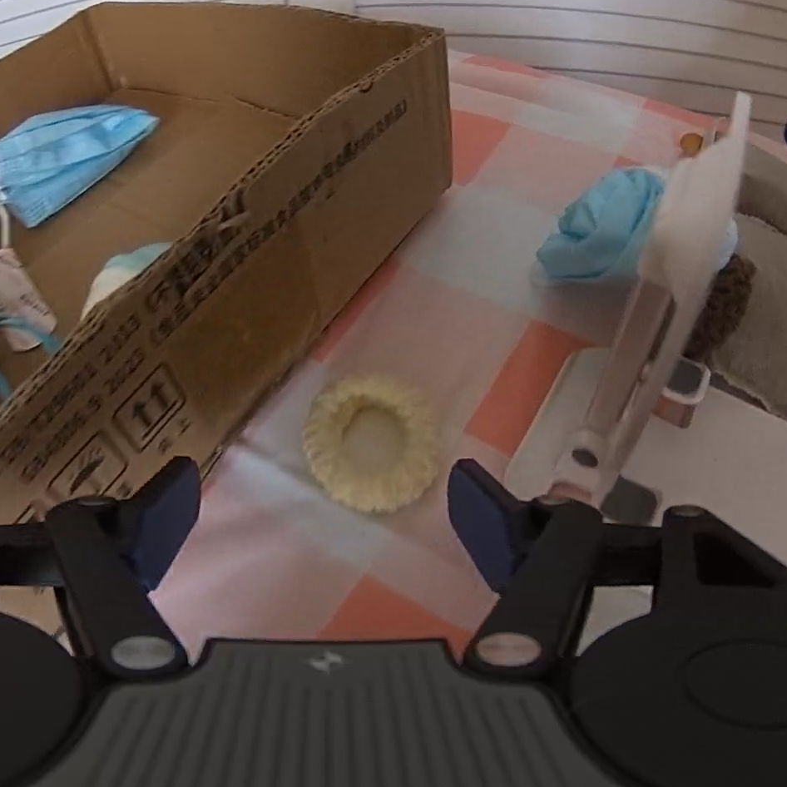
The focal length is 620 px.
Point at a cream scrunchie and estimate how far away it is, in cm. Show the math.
Pixel: (395, 487)
Edges: (303, 446), (436, 441)
Span in the image = sqrt((436 - 303)**2 + (446 - 441)**2) = 133 px
True span ~ 4.1 cm
Distance = focal length * true span / span in the image = 620 * 4.1 / 133 = 19.1 cm
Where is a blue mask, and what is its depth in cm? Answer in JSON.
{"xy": [43, 164], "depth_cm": 26.4}
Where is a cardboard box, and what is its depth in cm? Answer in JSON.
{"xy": [298, 149], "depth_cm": 16.6}
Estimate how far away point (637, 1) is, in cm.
36.0
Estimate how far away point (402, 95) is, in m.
0.199
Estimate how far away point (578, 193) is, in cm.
25.7
